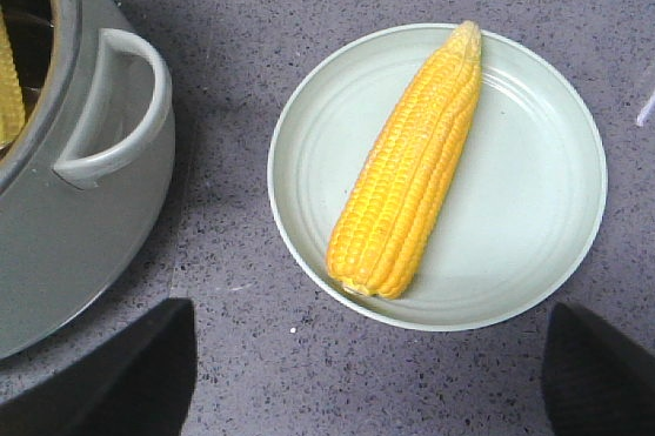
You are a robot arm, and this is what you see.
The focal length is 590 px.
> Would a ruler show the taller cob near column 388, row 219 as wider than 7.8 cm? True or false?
false
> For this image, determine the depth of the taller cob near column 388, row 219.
30.5 cm
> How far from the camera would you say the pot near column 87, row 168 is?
24.8 cm
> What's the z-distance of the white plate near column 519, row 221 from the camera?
35.0 cm
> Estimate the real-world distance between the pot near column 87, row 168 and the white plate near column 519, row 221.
23.1 cm
